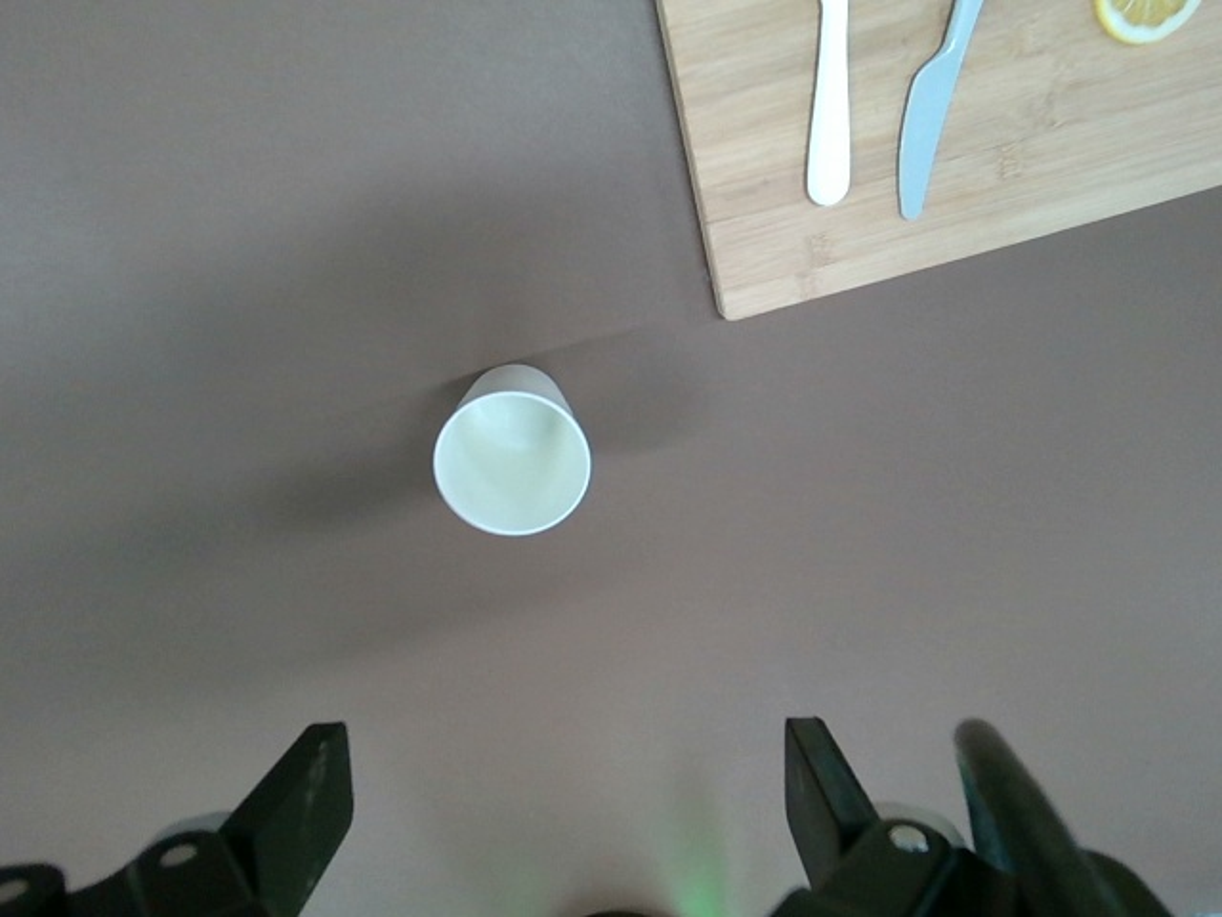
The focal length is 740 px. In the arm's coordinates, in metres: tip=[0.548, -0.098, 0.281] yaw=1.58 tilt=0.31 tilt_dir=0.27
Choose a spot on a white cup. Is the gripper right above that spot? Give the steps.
White cup: pixel (510, 457)
Spot straight below the gripper: (550, 398)
Error right in the image ≈ -0.024 m
Error up in the image ≈ -0.048 m
Image right, in the arm's axes = (cos(yaw), sin(yaw)) = (cos(1.58), sin(1.58)) = (-0.009, 1.000)
Image up, in the arm's axes = (-sin(yaw), cos(yaw)) = (-1.000, -0.009)
Move = error right × image right + error up × image up = -0.024 × (-0.009, 1.000) + (-0.048) × (-1.000, -0.009) = (0.048, -0.024) m
New position = tip + move = (0.548, -0.098) + (0.048, -0.024) = (0.596, -0.122) m
Distance to move = √(0.048² + (-0.024)²) = 0.054 m
Lined up (within 0.02 m)? 0.054 ≥ 0.02, so no
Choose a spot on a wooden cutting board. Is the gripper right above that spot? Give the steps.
Wooden cutting board: pixel (1075, 128)
Spot straight below the gripper: (550, 398)
Error right in the image ≈ 0.284 m
Error up in the image ≈ 0.123 m
Image right, in the arm's axes = (cos(yaw), sin(yaw)) = (cos(1.58), sin(1.58)) = (-0.009, 1.000)
Image up, in the arm's axes = (-sin(yaw), cos(yaw)) = (-1.000, -0.009)
Move = error right × image right + error up × image up = 0.284 × (-0.009, 1.000) + 0.123 × (-1.000, -0.009) = (-0.126, 0.283) m
New position = tip + move = (0.548, -0.098) + (-0.126, 0.283) = (0.422, 0.185) m
Distance to move = √((-0.126)² + 0.283²) = 0.310 m
Lined up (within 0.02 m)? 0.310 ≥ 0.02, so no
